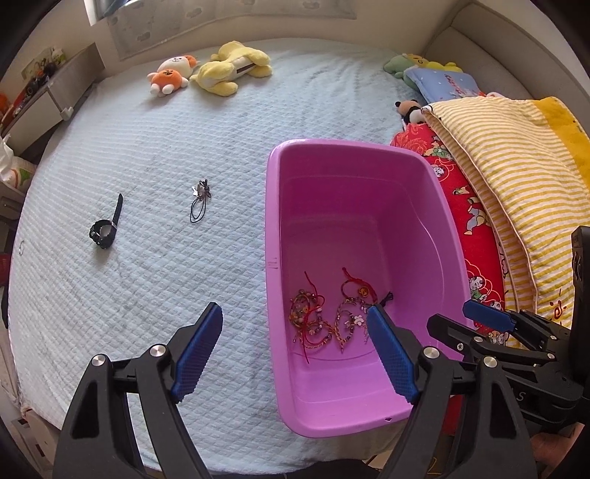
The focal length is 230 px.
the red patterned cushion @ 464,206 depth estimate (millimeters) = 270
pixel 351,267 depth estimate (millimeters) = 420
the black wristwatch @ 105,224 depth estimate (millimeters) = 370
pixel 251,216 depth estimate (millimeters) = 431
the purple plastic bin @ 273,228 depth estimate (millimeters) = 234
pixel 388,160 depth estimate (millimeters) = 305
